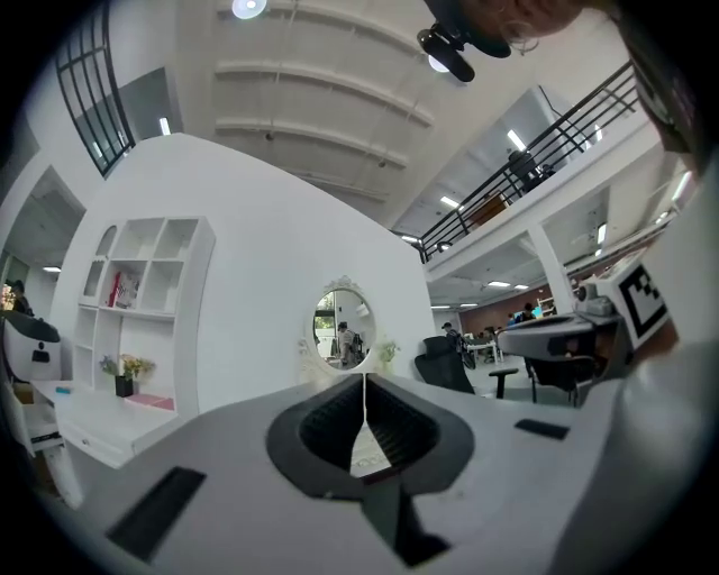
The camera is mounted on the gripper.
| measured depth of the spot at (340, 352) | 1106 millimeters |
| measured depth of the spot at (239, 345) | 887 millimeters |
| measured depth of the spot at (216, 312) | 883 millimeters |
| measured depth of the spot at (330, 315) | 1175 millimeters |
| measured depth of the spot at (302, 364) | 954 millimeters |
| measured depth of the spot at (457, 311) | 7281 millimeters |
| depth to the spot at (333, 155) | 4127 millimeters |
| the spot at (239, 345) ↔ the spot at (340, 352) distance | 657 millimeters |
